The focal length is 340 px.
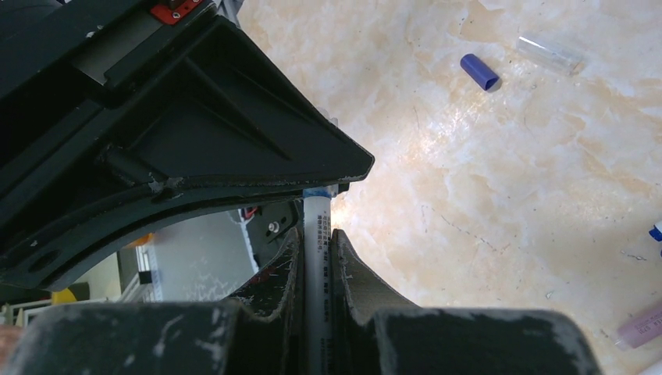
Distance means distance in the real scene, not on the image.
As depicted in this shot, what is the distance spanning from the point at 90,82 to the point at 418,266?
26.2 cm

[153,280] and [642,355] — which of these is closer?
[642,355]

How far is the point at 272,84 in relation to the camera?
127mm

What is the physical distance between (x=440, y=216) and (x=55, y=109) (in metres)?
0.25

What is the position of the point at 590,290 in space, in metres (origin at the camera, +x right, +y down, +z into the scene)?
(0.160, 0.062, 0.206)

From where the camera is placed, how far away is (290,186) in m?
0.12

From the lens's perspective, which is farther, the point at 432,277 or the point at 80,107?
the point at 432,277

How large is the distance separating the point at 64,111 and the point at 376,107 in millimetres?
270

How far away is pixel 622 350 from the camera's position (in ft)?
0.64

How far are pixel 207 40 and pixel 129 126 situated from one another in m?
0.04

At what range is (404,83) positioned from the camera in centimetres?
30.5

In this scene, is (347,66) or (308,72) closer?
(347,66)

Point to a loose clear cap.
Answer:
(549, 53)

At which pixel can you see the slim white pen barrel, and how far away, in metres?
[316, 266], 0.104 metres

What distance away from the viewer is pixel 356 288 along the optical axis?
0.275ft

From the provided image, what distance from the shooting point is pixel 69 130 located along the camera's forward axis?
8.3cm

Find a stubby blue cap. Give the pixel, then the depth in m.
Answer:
[478, 72], 0.249 m

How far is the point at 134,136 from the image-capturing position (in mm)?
100

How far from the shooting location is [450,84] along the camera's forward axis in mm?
275

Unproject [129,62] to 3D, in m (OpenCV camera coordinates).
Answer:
(-0.055, -0.035, 0.091)
